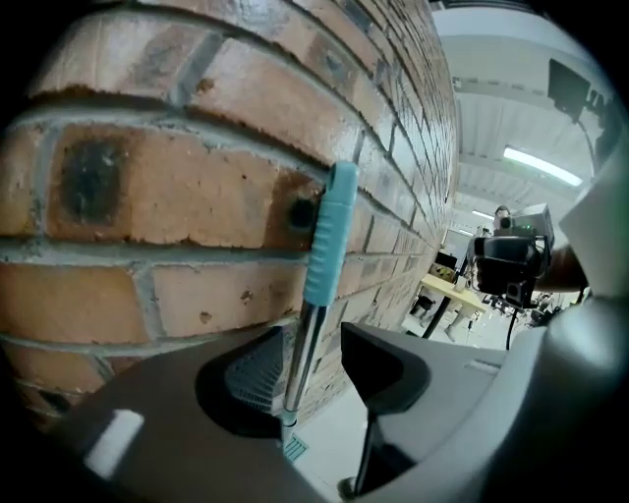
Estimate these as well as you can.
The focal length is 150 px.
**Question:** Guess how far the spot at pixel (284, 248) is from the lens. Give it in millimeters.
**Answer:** 93 millimetres.

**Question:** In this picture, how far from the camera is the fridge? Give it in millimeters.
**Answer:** Not in frame.

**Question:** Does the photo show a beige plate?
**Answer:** No.

